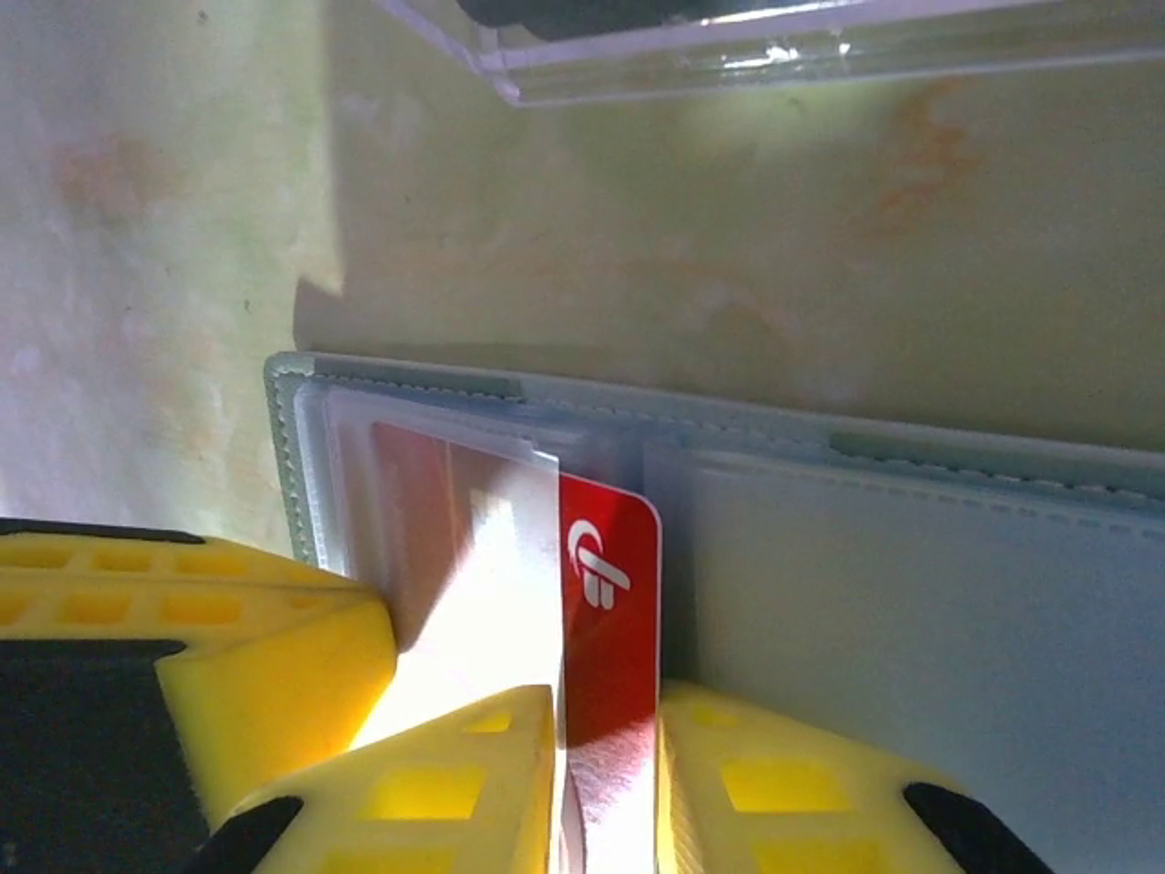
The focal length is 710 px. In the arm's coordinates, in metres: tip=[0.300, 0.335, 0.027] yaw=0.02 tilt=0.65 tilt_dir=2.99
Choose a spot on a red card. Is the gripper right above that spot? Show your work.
Red card: at (610, 567)
Going straight down, the gripper lands at: (600, 715)
Error right in the picture ≈ 0.003 m
Error up in the picture ≈ 0.025 m
Picture right, in the arm's axes = (cos(yaw), sin(yaw)) = (cos(0.02), sin(0.02)) = (1.000, 0.020)
Picture up, in the arm's axes = (-sin(yaw), cos(yaw)) = (-0.020, 1.000)
Move = error right × picture right + error up × picture up = 0.003 × (1.000, 0.020) + 0.025 × (-0.020, 1.000) = (0.003, 0.025) m
New position = tip + move = (0.300, 0.335) + (0.003, 0.025) = (0.303, 0.360) m
Distance to move = √(0.003² + 0.025²) = 0.025 m
Lined up (within 0.02 m)? 0.025 ≥ 0.02, so no
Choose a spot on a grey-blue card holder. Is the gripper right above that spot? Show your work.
Grey-blue card holder: at (911, 621)
Going straight down, the gripper lands at: (600, 715)
Error right in the picture ≈ 0.033 m
Error up in the picture ≈ 0.021 m
Picture right, in the arm's axes = (cos(yaw), sin(yaw)) = (cos(0.02), sin(0.02)) = (1.000, 0.020)
Picture up, in the arm's axes = (-sin(yaw), cos(yaw)) = (-0.020, 1.000)
Move = error right × picture right + error up × picture up = 0.033 × (1.000, 0.020) + 0.021 × (-0.020, 1.000) = (0.033, 0.022) m
New position = tip + move = (0.300, 0.335) + (0.033, 0.022) = (0.333, 0.357) m
Distance to move = √(0.033² + 0.022²) = 0.040 m
Lined up (within 0.02 m)? 0.040 ≥ 0.02, so no
